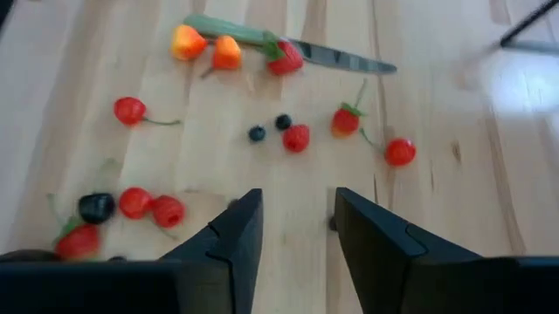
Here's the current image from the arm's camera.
Query: Tell me the x, y, z offset in centimetres from the gripper's fingertips to the small dark berry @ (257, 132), along camera axes x right, y down, z forward.
Result: (-2.9, -4.0, 14.3)
